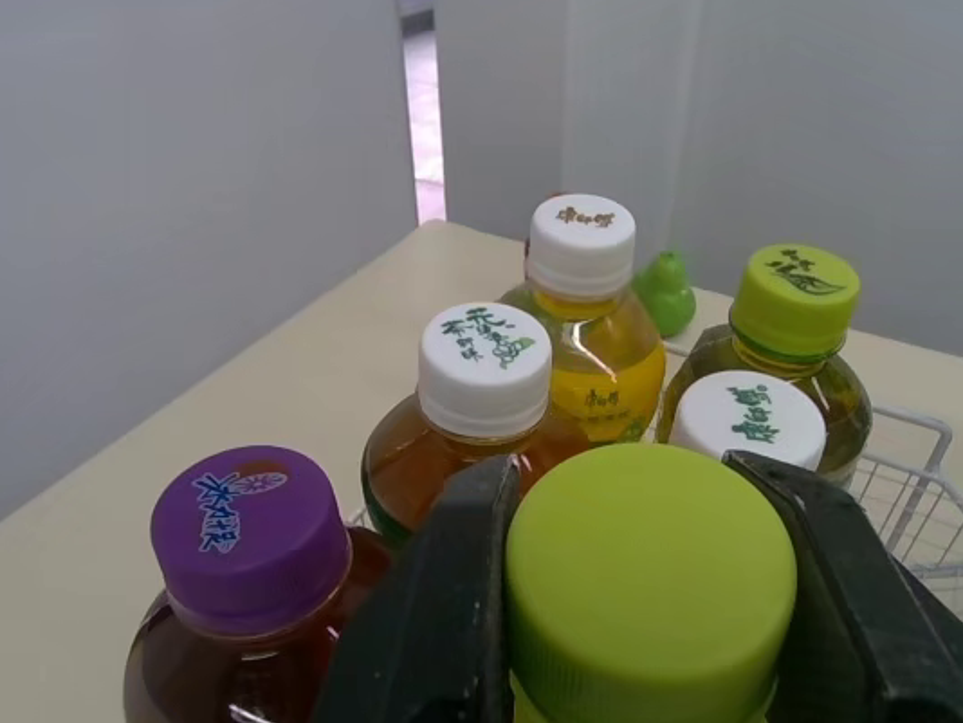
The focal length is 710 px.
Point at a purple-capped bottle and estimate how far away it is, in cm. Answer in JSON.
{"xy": [267, 576], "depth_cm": 11.9}
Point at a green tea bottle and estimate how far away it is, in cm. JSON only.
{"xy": [794, 307], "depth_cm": 18.4}
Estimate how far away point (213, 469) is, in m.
0.131
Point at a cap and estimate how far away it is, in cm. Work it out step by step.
Pixel: (247, 532)
Endpoints: (220, 452), (280, 630)
Size in the image = √((280 - 220)² + (630 - 452)²) = 188 px
Actual size ≈ 3.5 cm
Distance from the camera = focal length × actual size / size in the image = 710 × 3.5 / 188 = 13.2 cm
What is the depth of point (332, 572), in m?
0.132
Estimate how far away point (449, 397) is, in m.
0.160
